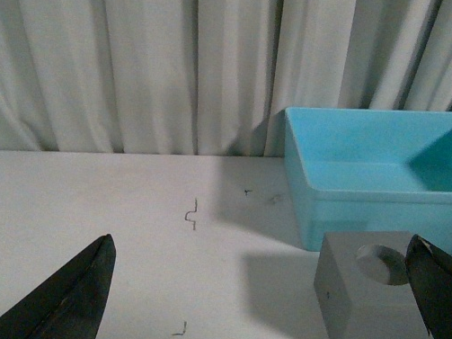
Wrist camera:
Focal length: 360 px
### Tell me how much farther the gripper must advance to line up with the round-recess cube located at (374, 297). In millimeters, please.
About 126 millimeters.

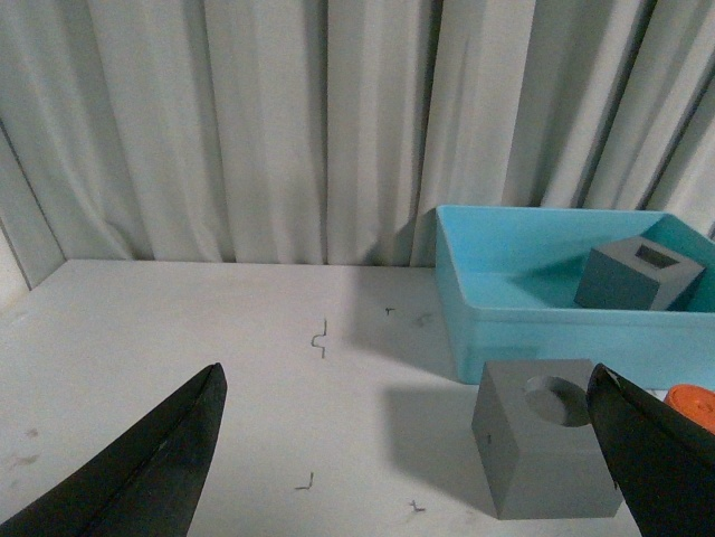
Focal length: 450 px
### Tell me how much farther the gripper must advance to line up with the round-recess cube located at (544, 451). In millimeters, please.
About 119 millimeters.

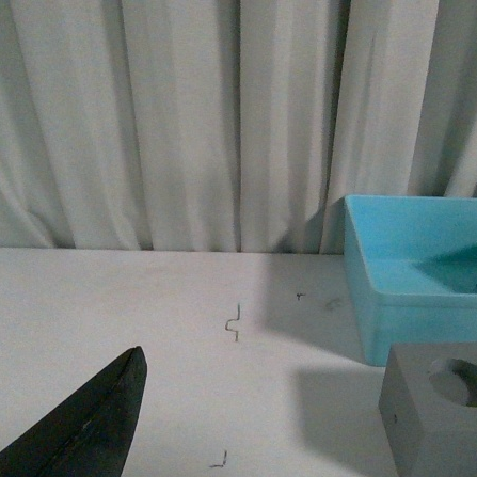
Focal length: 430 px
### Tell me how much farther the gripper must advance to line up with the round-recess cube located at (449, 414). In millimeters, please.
About 131 millimeters.

